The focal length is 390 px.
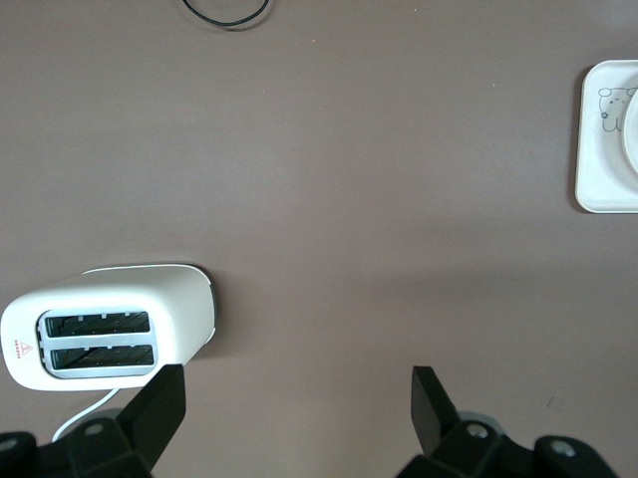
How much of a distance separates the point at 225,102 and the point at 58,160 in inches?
10.93

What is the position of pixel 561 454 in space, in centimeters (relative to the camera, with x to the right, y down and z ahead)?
(5.8, 5.1, 9.2)

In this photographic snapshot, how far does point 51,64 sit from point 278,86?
34.6 centimetres

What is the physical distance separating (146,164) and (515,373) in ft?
2.205

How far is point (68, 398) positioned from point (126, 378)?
0.267 metres

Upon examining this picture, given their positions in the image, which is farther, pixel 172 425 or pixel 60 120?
pixel 60 120

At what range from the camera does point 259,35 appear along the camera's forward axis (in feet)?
1.870

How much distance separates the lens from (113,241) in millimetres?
606

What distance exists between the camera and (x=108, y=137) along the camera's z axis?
589mm

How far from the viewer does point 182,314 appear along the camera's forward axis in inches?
19.21

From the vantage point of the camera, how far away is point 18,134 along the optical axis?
0.591 m

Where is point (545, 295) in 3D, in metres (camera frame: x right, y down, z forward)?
(0.353, 0.082, 0.605)

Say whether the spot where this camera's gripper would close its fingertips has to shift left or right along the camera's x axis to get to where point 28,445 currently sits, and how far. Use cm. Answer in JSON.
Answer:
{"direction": "left", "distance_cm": 6.8}

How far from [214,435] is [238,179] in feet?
1.388

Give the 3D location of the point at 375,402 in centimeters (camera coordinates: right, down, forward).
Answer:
(8.7, 26.0, 62.7)

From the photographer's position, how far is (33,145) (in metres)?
0.592

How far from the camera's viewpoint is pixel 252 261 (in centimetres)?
60.6

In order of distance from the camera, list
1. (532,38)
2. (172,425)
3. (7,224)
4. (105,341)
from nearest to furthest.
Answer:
(172,425) → (105,341) → (532,38) → (7,224)

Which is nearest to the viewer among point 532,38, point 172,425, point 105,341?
point 172,425

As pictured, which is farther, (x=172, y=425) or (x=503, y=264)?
(x=503, y=264)

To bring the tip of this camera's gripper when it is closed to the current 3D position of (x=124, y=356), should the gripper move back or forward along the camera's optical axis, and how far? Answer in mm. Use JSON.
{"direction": "forward", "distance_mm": 322}

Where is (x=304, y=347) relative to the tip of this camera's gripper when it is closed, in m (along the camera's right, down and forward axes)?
(-0.018, 0.104, 0.455)

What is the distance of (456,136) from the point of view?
58.1 cm

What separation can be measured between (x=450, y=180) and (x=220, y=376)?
479 millimetres

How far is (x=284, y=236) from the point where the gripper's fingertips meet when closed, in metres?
0.446

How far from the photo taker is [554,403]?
623 mm
